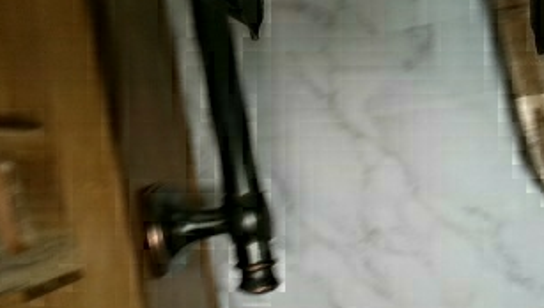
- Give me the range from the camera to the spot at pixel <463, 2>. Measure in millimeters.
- 356 millimeters
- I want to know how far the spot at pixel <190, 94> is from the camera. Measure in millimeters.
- 387 millimeters
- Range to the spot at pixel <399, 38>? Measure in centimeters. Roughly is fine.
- 36 centimeters
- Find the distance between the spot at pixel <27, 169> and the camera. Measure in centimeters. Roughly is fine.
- 25 centimeters
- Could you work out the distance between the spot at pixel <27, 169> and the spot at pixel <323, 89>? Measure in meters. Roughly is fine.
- 0.20 meters
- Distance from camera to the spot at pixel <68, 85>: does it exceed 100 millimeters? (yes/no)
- yes
